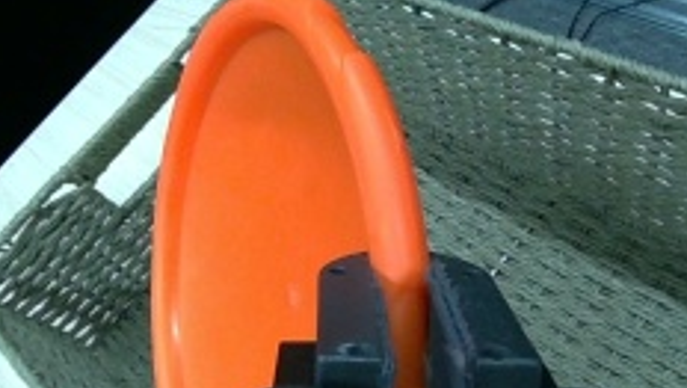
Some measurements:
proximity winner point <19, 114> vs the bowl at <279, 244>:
bowl at <279, 244>
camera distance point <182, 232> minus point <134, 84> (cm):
-32
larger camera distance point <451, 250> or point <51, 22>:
point <51, 22>
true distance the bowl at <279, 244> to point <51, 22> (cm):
101
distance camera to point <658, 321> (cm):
32
